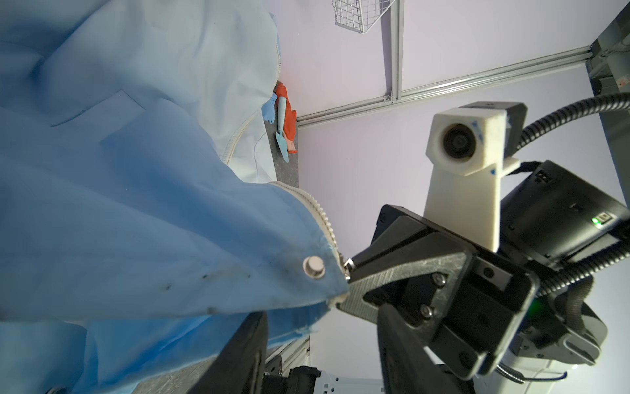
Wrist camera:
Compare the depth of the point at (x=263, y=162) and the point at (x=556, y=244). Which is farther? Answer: The point at (x=263, y=162).
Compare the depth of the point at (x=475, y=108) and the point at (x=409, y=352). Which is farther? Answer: The point at (x=475, y=108).
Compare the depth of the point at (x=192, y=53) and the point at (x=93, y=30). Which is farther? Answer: The point at (x=192, y=53).
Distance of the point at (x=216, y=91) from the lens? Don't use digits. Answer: Three hundred thirty-seven millimetres.
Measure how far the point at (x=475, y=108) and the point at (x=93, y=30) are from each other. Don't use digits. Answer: Three hundred thirty-two millimetres.
